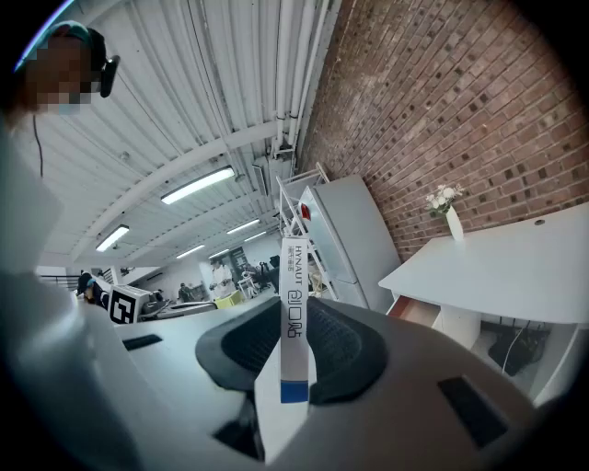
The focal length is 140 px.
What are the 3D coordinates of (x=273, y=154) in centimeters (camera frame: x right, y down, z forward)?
(-35.6, -132.0, 213.9)

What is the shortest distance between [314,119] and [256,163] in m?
1.25

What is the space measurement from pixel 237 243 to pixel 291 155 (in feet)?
10.63

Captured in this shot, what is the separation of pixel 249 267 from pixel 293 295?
4577 millimetres

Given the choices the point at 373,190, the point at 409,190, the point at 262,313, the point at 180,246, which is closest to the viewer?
the point at 262,313

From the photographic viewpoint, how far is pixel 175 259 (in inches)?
150.80

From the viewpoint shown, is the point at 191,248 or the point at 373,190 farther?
the point at 191,248

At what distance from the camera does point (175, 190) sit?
1609 millimetres

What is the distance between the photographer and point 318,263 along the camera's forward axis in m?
1.52

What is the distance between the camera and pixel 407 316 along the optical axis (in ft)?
1.94

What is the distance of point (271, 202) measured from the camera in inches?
165.96

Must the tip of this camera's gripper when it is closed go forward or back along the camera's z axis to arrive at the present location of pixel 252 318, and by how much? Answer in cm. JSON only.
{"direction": "back", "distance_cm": 3.2}

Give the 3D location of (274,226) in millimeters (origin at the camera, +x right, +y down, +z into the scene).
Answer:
(-671, -197, 4547)

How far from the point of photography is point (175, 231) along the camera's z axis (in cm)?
325.6

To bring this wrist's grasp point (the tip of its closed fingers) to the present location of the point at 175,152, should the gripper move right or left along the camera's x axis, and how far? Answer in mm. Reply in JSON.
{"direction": "left", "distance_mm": 1704}

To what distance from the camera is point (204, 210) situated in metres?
3.30

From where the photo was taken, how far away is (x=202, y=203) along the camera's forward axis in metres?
3.03

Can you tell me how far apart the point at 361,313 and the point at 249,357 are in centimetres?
7.2

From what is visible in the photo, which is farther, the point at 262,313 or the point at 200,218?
the point at 200,218

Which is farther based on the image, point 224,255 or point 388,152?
point 224,255

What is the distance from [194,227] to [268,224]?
223.2 centimetres

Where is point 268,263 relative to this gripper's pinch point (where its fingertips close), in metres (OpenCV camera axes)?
(-0.864, 0.952, 4.313)

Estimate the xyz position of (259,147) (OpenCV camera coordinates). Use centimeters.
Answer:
(-62.4, -151.7, 221.6)

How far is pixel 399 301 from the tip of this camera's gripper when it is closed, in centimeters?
88.8

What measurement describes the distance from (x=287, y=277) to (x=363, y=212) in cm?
119.9

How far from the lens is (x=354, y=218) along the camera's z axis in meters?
1.10

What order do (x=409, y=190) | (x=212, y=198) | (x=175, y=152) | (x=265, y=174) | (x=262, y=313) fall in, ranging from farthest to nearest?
(x=212, y=198) → (x=265, y=174) → (x=175, y=152) → (x=409, y=190) → (x=262, y=313)
